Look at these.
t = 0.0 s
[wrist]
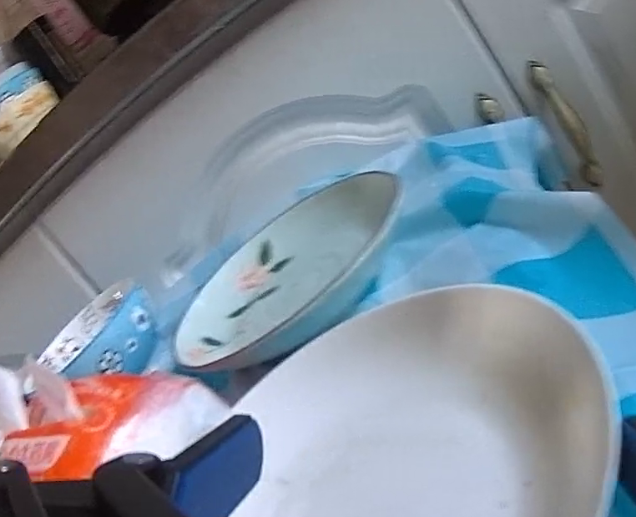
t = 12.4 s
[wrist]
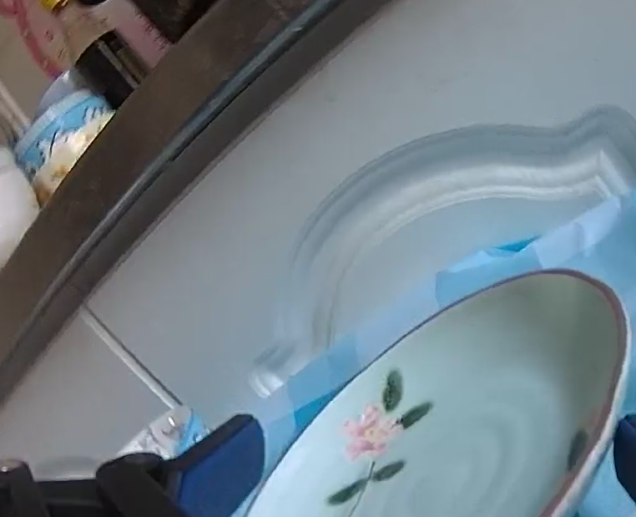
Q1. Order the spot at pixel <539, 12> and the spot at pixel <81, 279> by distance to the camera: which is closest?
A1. spot at pixel <539, 12>

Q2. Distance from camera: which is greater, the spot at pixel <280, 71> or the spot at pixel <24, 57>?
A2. spot at pixel <24, 57>

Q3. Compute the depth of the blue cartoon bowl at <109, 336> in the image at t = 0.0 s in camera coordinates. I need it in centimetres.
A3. 37.6

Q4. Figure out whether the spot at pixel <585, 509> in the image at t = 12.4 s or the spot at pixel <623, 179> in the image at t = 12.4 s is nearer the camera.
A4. spot at pixel <585, 509> in the image at t = 12.4 s

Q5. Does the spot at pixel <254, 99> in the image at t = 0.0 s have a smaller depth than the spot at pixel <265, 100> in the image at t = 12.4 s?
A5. No.

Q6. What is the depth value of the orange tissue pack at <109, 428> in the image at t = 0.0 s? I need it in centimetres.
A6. 22.4

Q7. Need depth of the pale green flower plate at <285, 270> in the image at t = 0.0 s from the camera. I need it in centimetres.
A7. 39.9

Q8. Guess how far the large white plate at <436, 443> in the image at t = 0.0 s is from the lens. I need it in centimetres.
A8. 17.5

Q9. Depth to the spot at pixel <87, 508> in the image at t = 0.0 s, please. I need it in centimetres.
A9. 8.3

